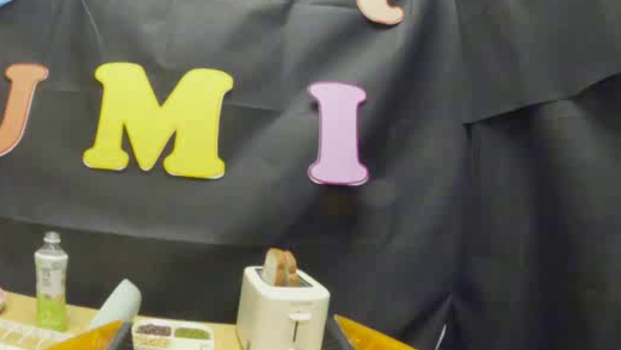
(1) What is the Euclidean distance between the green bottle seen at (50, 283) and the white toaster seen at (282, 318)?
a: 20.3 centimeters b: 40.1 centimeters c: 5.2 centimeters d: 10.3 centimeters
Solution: b: 40.1 centimeters
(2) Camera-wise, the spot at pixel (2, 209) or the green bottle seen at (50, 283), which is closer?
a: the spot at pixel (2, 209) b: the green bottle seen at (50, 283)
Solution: b: the green bottle seen at (50, 283)
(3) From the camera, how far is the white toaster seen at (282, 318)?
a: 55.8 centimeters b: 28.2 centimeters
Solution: a: 55.8 centimeters
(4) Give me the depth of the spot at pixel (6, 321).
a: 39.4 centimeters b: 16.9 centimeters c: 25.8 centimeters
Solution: a: 39.4 centimeters
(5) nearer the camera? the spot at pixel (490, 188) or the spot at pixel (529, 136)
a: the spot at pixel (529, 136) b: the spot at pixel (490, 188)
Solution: a: the spot at pixel (529, 136)
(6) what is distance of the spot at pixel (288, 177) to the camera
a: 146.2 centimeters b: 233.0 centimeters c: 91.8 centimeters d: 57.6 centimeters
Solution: c: 91.8 centimeters
